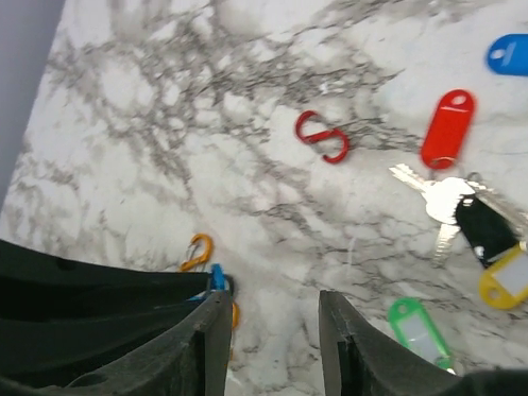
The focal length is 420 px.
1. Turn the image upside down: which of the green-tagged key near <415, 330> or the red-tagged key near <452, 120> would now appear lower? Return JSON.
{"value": "the red-tagged key"}
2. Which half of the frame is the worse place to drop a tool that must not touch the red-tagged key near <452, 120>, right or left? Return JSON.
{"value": "right"}
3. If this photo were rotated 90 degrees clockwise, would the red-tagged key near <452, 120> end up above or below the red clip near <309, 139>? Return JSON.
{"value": "below"}
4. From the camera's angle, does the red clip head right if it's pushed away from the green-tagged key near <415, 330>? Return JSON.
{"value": "no"}
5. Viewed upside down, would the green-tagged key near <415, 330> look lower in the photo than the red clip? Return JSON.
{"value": "no"}
